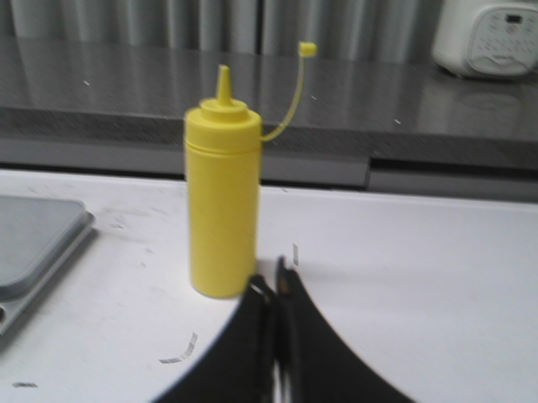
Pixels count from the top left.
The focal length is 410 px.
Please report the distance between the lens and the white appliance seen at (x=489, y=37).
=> 0.833m.
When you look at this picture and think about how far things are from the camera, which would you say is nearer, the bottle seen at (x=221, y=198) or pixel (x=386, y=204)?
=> The bottle seen at (x=221, y=198).
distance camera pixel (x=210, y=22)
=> 1.097m.
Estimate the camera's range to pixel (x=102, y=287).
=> 0.385m.
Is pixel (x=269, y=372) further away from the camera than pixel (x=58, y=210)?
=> No.
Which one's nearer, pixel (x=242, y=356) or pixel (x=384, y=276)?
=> Pixel (x=242, y=356).
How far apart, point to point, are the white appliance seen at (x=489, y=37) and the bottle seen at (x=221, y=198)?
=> 0.764m.
